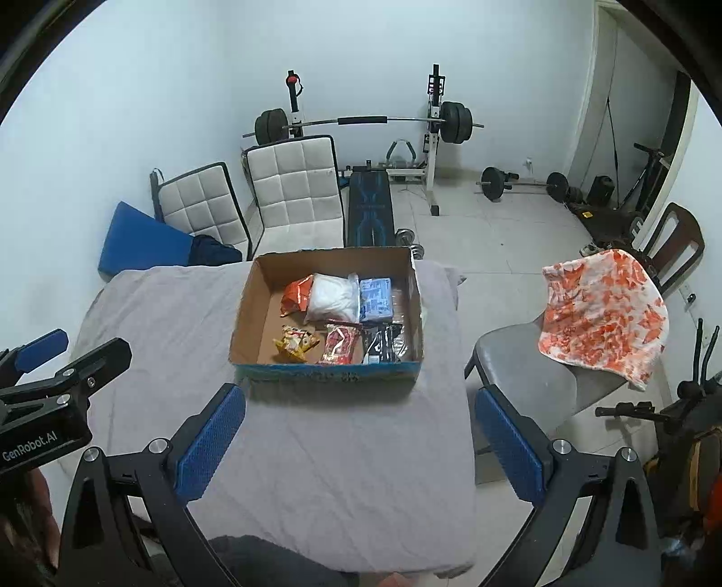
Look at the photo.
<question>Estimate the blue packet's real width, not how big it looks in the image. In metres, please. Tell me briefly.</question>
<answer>The breadth of the blue packet is about 0.067 m.</answer>
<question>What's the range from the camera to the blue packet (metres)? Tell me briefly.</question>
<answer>The blue packet sits 0.575 m from the camera.</answer>
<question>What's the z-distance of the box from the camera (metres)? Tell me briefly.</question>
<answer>In this image, the depth of the box is roughly 0.554 m.</answer>
